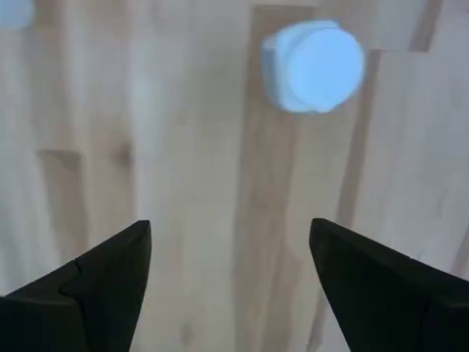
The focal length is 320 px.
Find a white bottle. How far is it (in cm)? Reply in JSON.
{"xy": [312, 53], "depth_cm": 15.9}
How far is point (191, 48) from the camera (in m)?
0.237
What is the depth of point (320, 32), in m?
0.156
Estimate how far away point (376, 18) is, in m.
0.227
